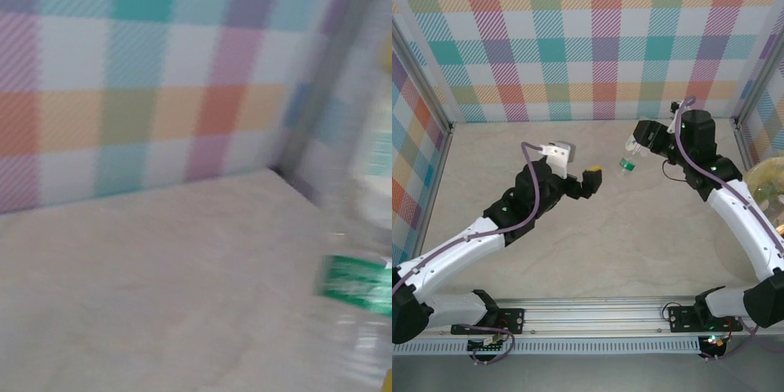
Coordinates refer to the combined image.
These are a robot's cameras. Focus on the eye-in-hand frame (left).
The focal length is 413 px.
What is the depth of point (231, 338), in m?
0.485
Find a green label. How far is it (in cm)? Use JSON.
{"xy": [370, 288], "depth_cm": 16.6}
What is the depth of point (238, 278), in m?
0.567
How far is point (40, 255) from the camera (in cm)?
52.5
